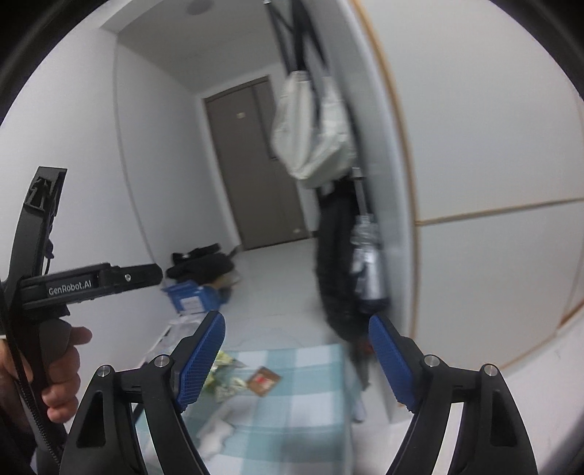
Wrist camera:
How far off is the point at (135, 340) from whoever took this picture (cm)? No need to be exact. About 97 cm.
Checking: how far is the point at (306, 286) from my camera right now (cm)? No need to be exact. About 160 cm.
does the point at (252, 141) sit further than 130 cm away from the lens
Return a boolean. True
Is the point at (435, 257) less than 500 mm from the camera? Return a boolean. True
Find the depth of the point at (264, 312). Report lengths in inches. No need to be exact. About 56 in.
